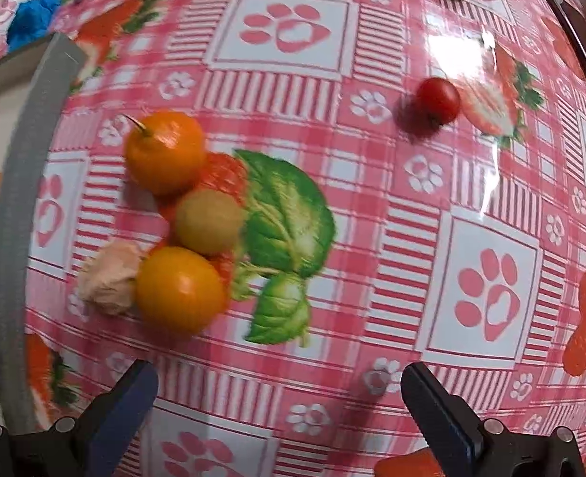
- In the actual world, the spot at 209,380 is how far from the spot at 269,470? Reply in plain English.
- The spot at 269,470 lies at a distance from the spot at 209,380 of about 60 mm.
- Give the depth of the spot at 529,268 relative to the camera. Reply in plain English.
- The spot at 529,268 sits 121 mm from the camera.
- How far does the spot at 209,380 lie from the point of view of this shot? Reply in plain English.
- The spot at 209,380 has a depth from the camera of 121 mm.
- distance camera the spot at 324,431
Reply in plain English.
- The distance between the lens and the spot at 324,431 is 118 mm.
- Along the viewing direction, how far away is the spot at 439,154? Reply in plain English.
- From where the picture was taken, the spot at 439,154 is about 126 mm away.
